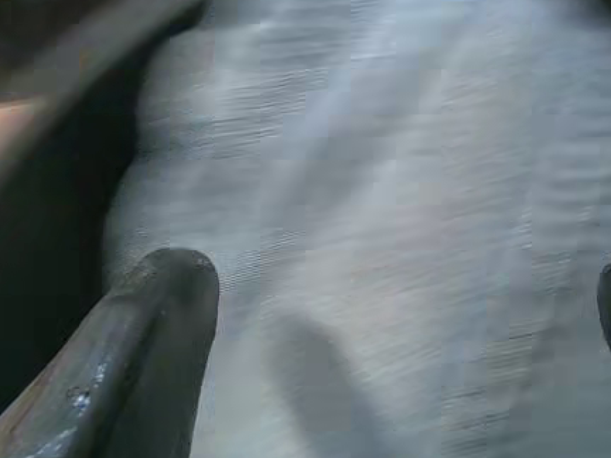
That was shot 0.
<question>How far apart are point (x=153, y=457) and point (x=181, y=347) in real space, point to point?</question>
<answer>around 1.6 cm</answer>
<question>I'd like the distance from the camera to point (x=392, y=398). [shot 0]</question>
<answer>around 13.0 cm</answer>
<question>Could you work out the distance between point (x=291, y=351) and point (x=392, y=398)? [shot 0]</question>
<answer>around 2.8 cm</answer>
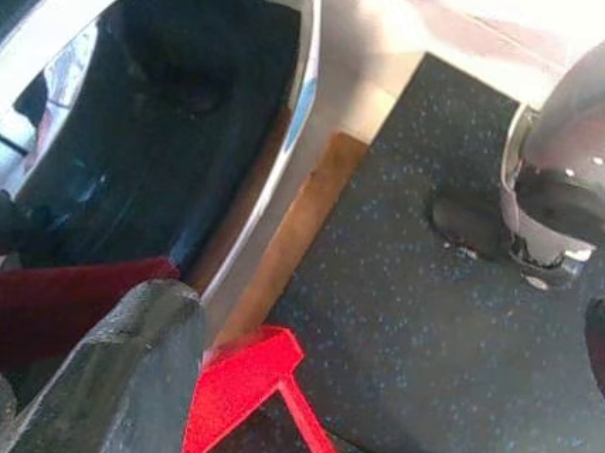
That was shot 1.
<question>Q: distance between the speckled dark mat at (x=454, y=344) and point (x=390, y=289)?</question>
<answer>around 10.0 cm</answer>
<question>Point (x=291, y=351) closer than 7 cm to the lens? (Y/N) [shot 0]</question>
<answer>N</answer>
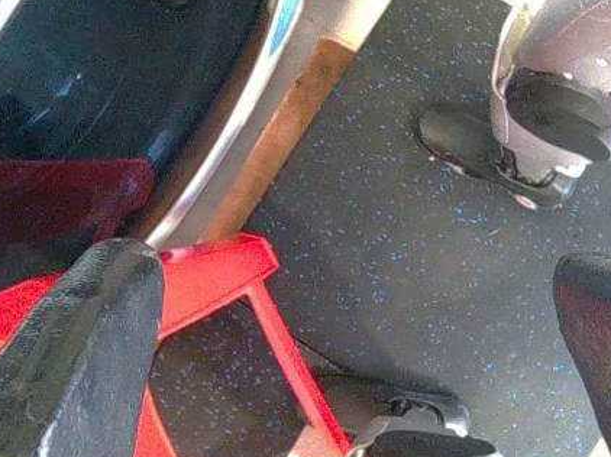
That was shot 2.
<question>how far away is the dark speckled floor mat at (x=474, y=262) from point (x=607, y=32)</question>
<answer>around 43.3 cm</answer>
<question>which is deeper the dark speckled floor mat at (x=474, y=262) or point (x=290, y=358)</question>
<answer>the dark speckled floor mat at (x=474, y=262)</answer>
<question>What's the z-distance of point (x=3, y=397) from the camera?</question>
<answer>around 6.1 cm</answer>
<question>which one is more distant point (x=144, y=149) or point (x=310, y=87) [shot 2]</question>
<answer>point (x=310, y=87)</answer>
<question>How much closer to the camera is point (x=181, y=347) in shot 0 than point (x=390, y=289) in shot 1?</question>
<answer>60.8 cm</answer>
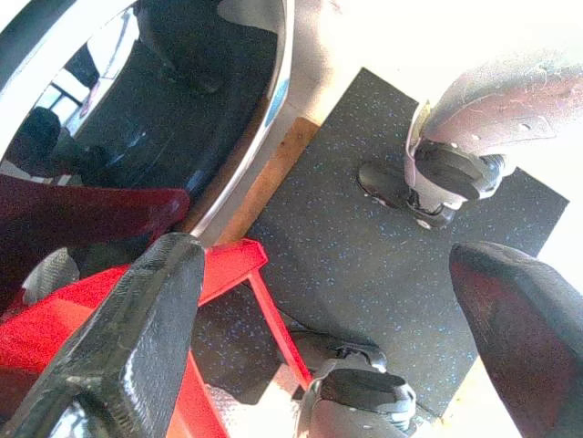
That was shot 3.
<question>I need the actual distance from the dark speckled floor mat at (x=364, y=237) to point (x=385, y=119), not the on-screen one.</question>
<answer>around 23.1 cm</answer>
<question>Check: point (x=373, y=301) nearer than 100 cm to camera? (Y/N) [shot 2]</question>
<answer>Y</answer>
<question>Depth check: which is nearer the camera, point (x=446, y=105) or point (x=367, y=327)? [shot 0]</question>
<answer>point (x=367, y=327)</answer>
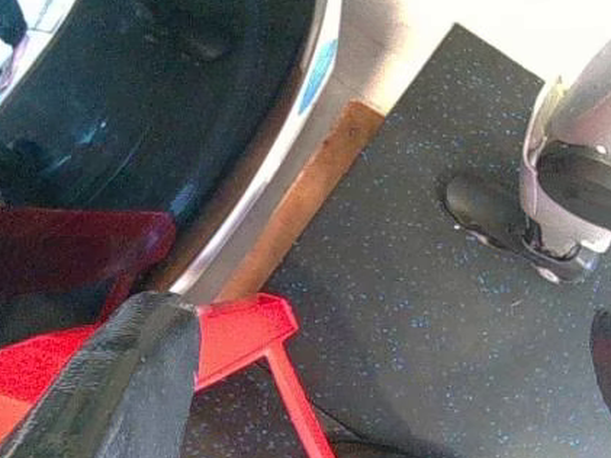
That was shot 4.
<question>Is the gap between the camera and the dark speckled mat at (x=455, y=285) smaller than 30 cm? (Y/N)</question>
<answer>N</answer>
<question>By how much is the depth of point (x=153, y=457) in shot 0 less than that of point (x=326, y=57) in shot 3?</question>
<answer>72.7 cm</answer>
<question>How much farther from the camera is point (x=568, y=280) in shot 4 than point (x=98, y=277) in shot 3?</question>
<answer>36.5 cm</answer>
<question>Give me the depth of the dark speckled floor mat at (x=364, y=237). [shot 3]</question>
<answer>around 68.5 cm</answer>
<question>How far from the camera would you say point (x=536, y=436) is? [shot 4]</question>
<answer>around 63.9 cm</answer>
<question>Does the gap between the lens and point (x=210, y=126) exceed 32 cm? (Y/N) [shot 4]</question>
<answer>Y</answer>
